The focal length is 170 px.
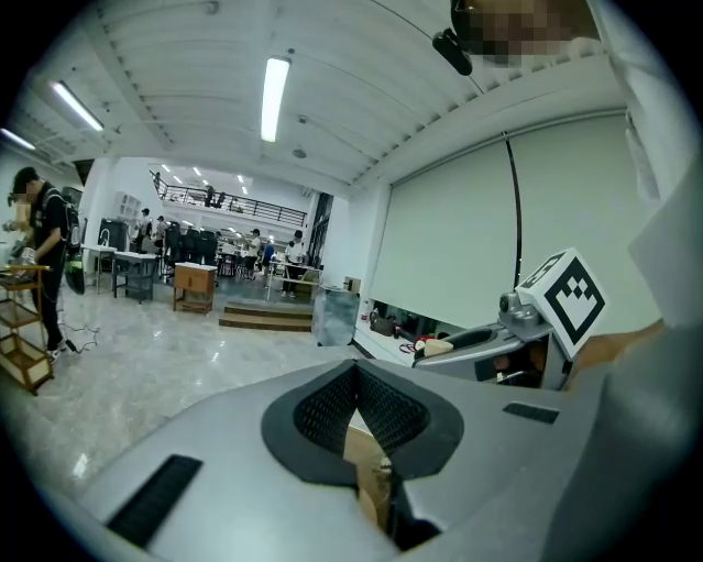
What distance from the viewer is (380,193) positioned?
2277 millimetres

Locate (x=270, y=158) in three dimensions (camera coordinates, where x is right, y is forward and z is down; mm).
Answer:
(-1438, 2361, -2155)

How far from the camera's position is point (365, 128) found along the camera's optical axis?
1.588m

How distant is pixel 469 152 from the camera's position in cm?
124.6

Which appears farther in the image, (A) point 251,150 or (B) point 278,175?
(B) point 278,175

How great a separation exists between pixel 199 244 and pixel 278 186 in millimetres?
2678

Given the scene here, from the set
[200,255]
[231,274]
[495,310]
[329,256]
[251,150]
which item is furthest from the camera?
[231,274]

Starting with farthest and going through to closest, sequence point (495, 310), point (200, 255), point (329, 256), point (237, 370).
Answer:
point (329, 256) → point (200, 255) → point (237, 370) → point (495, 310)

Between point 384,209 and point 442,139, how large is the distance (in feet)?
4.004

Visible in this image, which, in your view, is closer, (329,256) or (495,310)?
(495,310)

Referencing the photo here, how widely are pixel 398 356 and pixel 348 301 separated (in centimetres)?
98.9

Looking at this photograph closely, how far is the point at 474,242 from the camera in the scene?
1238 millimetres

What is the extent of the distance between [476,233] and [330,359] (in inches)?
78.52

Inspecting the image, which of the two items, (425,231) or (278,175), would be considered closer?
(425,231)

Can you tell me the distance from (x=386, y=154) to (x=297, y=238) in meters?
2.411

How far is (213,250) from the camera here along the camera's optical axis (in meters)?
2.584

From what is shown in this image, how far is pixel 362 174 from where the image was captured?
2.623m

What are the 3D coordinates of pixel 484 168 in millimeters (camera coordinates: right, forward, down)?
(1239, 1115, -1042)

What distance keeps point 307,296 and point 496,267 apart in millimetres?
3724

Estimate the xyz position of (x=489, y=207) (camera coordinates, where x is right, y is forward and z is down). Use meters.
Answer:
(1.185, 1.118, -0.633)

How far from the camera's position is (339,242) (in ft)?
10.872

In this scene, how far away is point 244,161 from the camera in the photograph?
2193 millimetres

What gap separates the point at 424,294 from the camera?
5.414 feet
